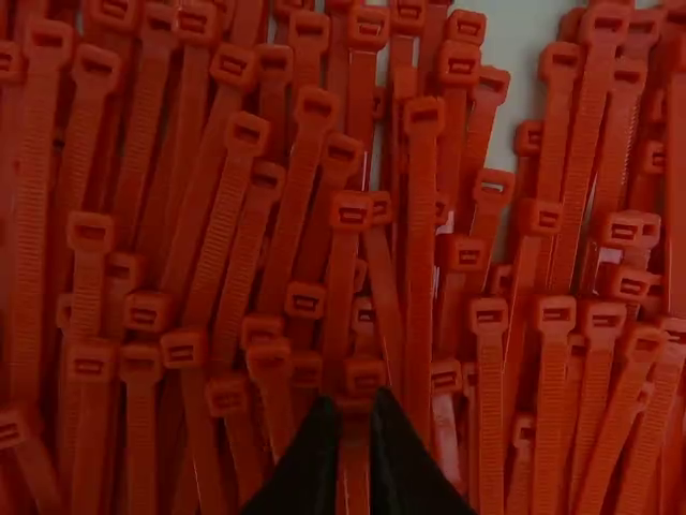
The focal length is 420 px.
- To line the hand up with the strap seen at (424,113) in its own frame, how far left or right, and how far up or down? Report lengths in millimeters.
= 16 right, 61 up
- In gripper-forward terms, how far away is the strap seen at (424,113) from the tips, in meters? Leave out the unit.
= 0.031
